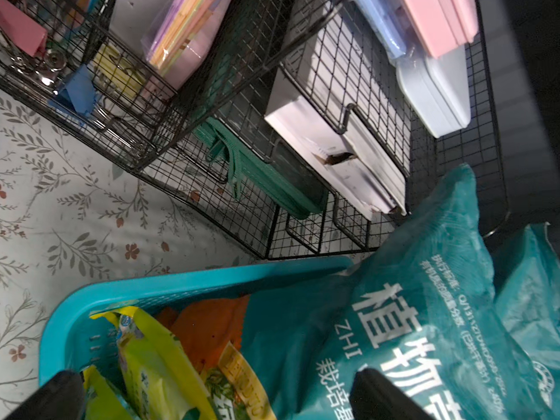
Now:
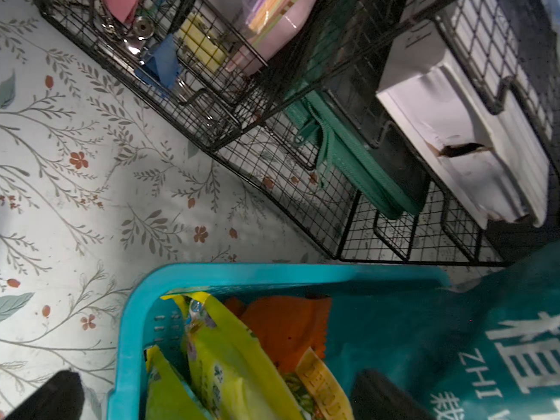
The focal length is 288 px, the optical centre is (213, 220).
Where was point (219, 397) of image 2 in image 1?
[147, 401]
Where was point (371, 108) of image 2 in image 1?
[262, 129]
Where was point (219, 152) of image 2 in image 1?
[144, 171]
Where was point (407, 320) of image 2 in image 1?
[304, 304]
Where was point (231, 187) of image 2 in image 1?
[159, 204]
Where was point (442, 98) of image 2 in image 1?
[312, 119]
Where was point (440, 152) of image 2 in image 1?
[325, 161]
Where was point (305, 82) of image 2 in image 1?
[204, 108]
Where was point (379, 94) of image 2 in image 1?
[267, 117]
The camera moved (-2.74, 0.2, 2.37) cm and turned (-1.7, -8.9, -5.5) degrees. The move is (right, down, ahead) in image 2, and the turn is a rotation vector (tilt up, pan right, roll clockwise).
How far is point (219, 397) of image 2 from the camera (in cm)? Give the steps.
Same point in image 1: (147, 401)
Lens distortion: small, but non-square pixels can throw off triangulation
Depth ≈ 17.6 cm
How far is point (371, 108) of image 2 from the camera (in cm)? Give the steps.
Same point in image 1: (262, 129)
Lens distortion: small, but non-square pixels can throw off triangulation
Depth ≈ 19.7 cm
